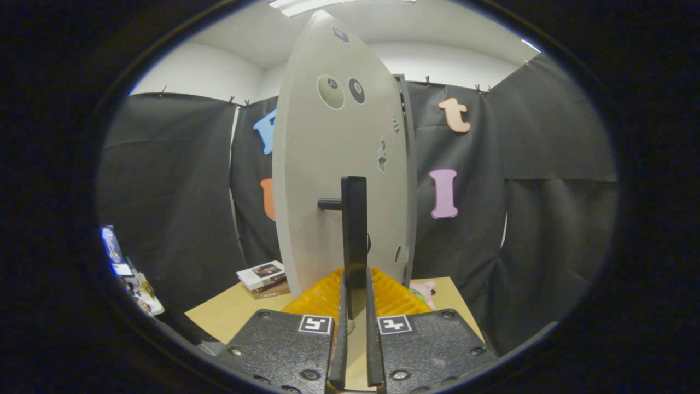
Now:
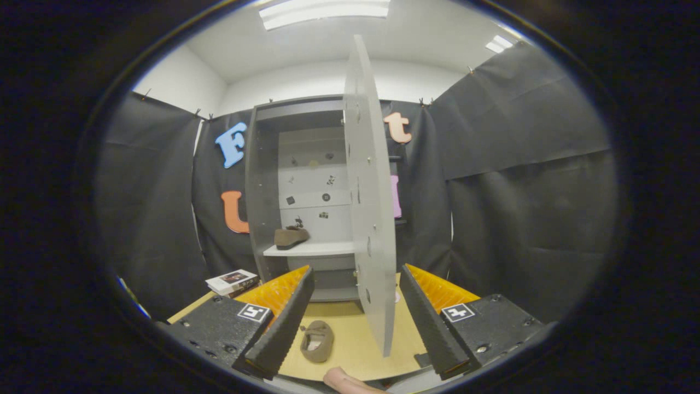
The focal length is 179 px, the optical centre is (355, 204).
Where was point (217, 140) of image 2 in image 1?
[255, 126]
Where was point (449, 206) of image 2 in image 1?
[504, 208]
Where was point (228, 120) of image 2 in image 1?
[266, 105]
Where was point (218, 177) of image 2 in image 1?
[257, 163]
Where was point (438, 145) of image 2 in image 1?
[498, 139]
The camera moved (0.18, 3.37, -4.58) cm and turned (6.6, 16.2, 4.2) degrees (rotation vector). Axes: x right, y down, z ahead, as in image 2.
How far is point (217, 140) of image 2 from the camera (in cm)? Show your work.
In image 1: (255, 126)
Lens distortion: too large to triangulate
Depth by eye ≈ 44.3 cm
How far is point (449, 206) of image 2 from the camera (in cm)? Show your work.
In image 1: (504, 208)
Lens distortion: too large to triangulate
Depth by eye ≈ 58.0 cm
